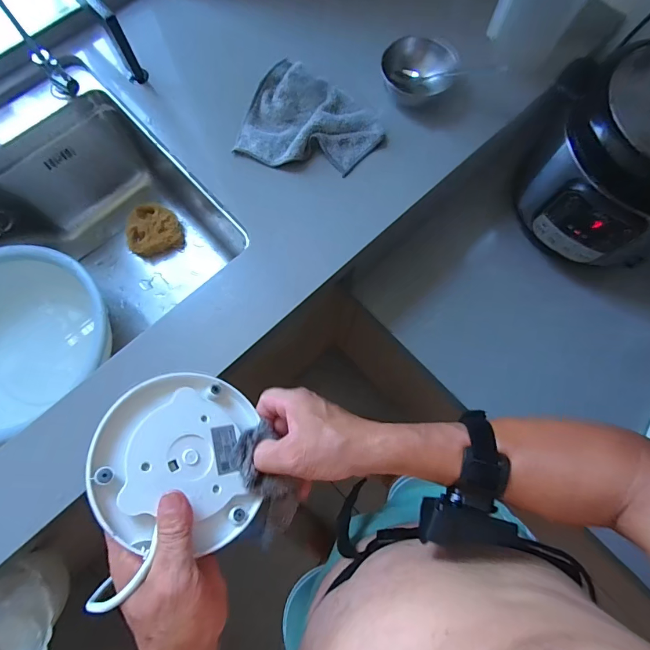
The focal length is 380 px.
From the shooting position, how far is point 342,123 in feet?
1.858

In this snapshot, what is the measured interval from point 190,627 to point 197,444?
126 mm

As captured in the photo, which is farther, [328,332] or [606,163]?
[328,332]

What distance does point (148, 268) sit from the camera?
0.756 m

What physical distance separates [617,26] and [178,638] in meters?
0.962

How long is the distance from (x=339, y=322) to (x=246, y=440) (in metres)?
0.900

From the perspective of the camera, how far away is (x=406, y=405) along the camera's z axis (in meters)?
1.217

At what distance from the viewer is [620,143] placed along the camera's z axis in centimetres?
49.8

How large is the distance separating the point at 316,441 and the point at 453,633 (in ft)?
0.508

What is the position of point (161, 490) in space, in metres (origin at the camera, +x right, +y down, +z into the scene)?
(-0.129, 0.131, 0.301)

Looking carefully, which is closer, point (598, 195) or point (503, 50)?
point (598, 195)

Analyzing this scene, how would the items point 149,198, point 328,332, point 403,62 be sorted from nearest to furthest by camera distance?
point 403,62 → point 149,198 → point 328,332

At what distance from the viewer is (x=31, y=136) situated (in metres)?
0.617

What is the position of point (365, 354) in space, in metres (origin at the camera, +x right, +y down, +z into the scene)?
(0.132, 0.098, 1.251)

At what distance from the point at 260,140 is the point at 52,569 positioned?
0.723 meters

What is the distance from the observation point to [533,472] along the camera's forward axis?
0.304 meters

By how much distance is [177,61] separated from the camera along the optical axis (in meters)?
0.760

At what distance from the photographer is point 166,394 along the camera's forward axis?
337 mm

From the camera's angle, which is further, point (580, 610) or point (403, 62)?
point (403, 62)

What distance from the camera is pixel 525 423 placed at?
331 mm

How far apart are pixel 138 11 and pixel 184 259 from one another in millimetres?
439

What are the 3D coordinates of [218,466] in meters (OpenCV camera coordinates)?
(-0.093, 0.124, 0.332)

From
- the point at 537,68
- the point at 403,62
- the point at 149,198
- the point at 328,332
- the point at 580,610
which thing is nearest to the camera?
the point at 580,610
